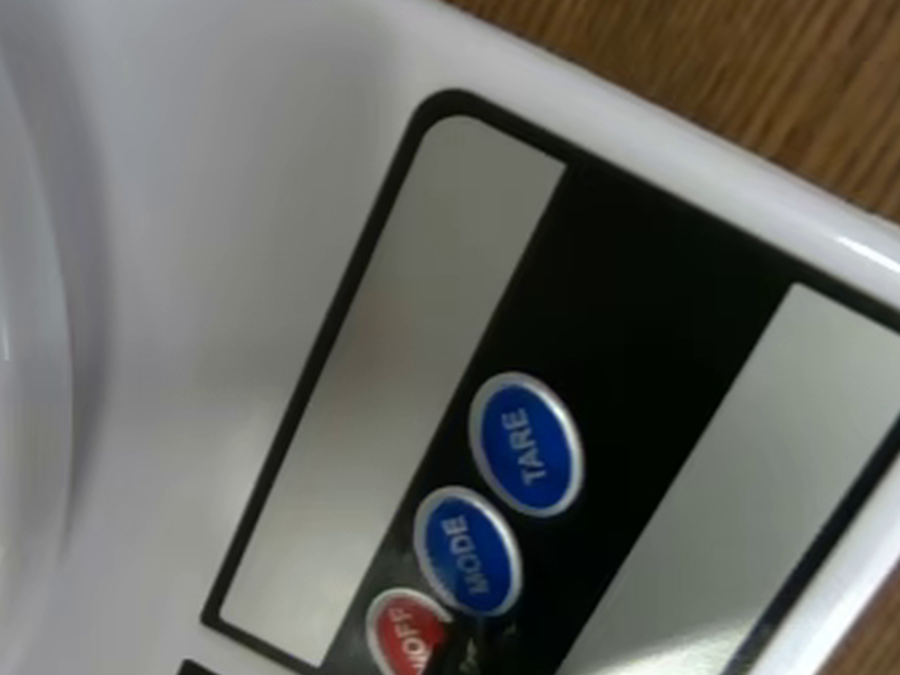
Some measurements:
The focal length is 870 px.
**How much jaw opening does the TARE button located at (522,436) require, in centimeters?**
1.1

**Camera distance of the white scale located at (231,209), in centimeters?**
9.0

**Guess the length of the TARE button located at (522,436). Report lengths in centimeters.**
1.6

